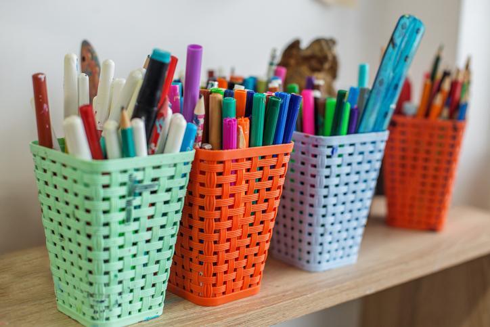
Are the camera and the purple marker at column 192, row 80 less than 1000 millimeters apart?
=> yes
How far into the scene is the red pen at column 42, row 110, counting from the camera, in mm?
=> Looking through the camera, the red pen at column 42, row 110 is about 526 millimeters away.
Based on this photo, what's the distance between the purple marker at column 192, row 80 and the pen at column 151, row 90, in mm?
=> The purple marker at column 192, row 80 and the pen at column 151, row 90 are 46 millimeters apart.
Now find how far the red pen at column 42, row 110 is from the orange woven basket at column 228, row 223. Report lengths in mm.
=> The estimated distance from the red pen at column 42, row 110 to the orange woven basket at column 228, row 223 is 140 millimeters.
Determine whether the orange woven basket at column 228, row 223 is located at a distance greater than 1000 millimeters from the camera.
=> no
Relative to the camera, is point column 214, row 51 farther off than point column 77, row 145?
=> yes
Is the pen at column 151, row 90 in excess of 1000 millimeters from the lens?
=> no
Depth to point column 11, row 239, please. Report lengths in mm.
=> By my estimate, point column 11, row 239 is 678 millimeters from the camera.
